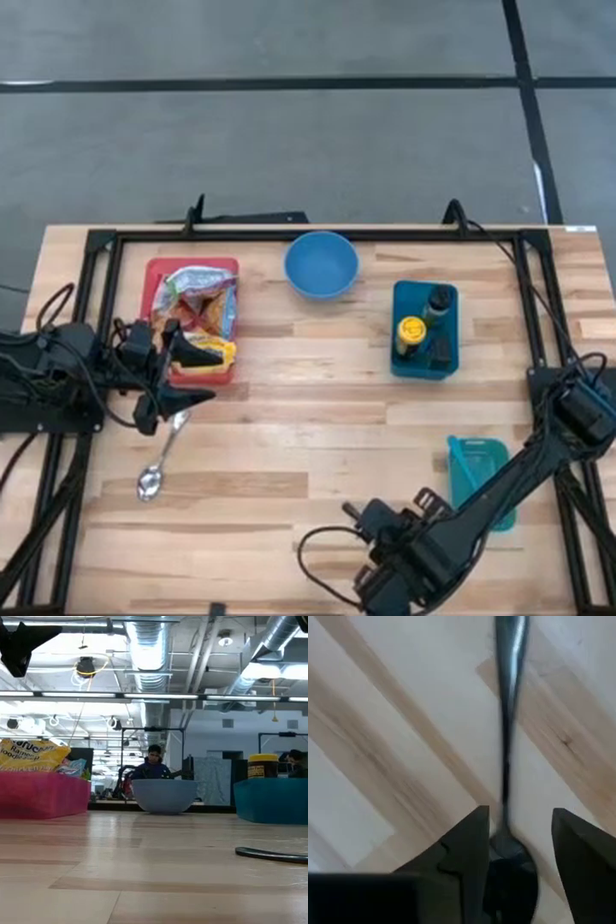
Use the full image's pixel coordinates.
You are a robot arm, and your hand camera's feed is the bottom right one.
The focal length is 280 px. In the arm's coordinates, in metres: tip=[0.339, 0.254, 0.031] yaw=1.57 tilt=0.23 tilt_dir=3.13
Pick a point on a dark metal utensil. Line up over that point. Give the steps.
Dark metal utensil: at (505, 718)
Where the gripper would land: (516, 796)
Offset right in the image ≈ -0.007 m
Offset up in the image ≈ 0.041 m
Image right, in the arm's axes = (cos(yaw), sin(yaw)) = (cos(1.57), sin(1.57)) = (0.001, 1.000)
Image up, in the arm's axes = (-sin(yaw), cos(yaw)) = (-1.000, 0.001)
Move = offset right * image right + offset up * image up = -0.007 * (0.001, 1.000) + 0.041 * (-1.000, 0.001) = (-0.041, -0.007) m
New position = tip + move = (0.339, 0.254) + (-0.041, -0.007) = (0.298, 0.247) m
Length of the move = sqrt((-0.041)^2 + (-0.007)^2) = 0.042 m
Lined up before moving (within 0.02 m)? 0.042 >= 0.02, so no
